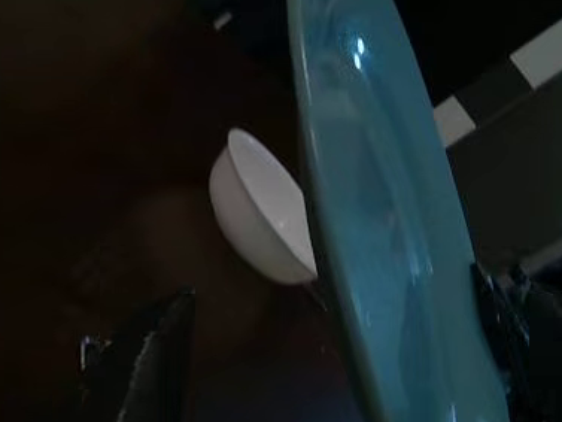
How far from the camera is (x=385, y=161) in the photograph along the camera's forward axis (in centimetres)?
19.6

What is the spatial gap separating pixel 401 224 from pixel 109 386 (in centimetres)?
13.1

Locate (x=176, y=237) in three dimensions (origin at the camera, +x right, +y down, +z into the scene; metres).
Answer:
(-0.072, 0.019, 0.424)

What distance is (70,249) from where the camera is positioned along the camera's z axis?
0.310 meters

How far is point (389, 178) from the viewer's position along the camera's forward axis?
196mm

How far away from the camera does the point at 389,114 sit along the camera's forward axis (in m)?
0.229

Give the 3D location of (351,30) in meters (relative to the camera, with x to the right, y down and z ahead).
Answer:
(0.024, -0.060, 0.197)

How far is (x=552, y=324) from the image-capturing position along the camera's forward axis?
9.1cm

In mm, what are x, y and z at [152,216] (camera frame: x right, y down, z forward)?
(-86, 4, 409)

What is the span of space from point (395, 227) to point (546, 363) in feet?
0.296

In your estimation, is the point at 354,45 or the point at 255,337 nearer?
the point at 354,45

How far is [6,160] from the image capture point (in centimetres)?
30.7

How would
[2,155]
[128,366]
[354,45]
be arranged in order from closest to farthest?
[128,366] → [354,45] → [2,155]

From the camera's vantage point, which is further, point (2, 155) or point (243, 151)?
point (243, 151)

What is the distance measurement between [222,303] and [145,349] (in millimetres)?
344

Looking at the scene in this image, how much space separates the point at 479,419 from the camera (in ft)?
0.583

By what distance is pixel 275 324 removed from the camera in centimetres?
48.0

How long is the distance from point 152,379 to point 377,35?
0.177m

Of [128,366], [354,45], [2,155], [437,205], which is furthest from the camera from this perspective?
[2,155]

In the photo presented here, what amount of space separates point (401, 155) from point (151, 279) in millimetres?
192

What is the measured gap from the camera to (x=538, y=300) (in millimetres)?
97

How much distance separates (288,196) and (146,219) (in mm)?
210
